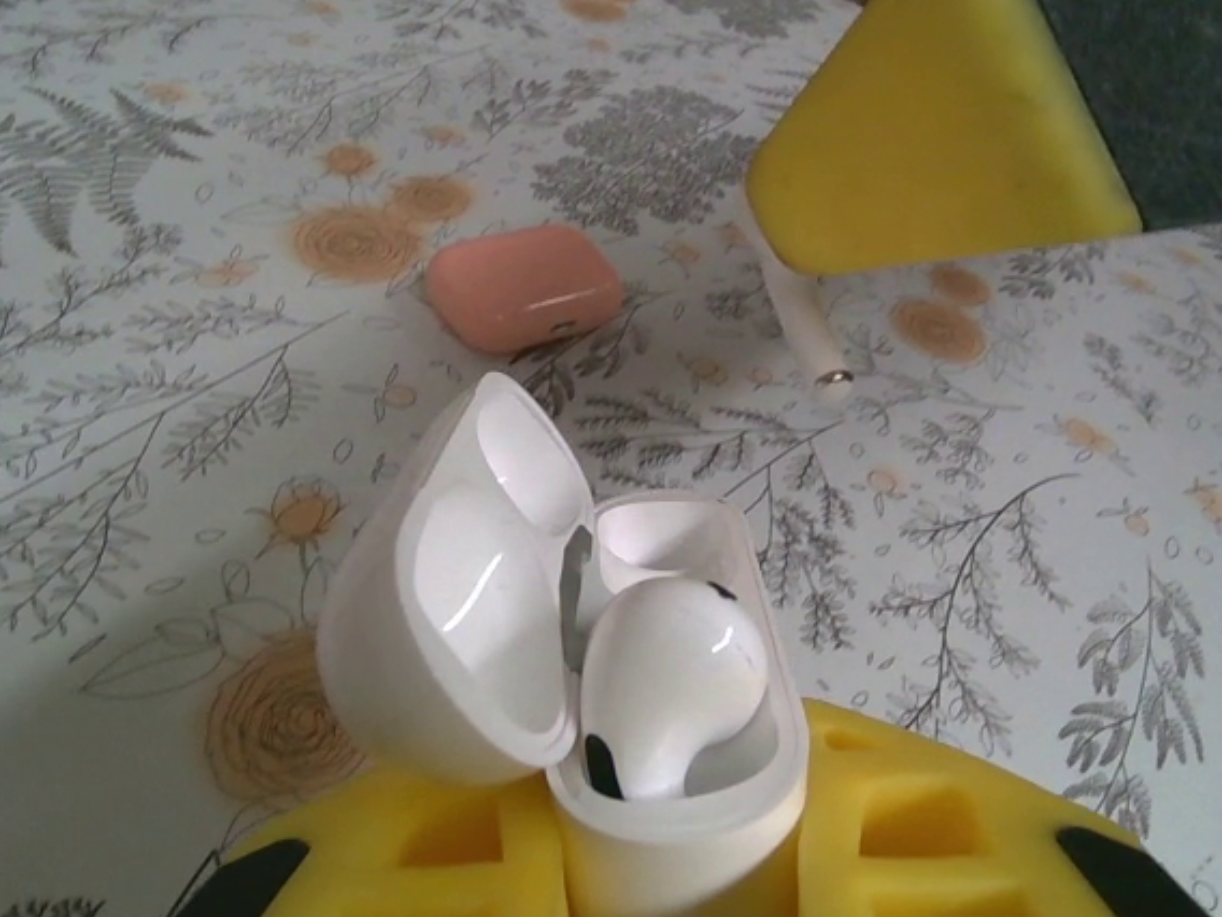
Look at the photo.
### how far apart the earbud at [674, 670] and the small glossy white charging case at [459, 588]
Use meters. Return JSON.
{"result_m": 0.02}

### Does a 0.034 m opening suffice to grasp the earbud across its width? Return JSON.
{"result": true}

### I'd like the distance from the camera to the small glossy white charging case. Use meters. Return JSON.
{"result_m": 0.06}

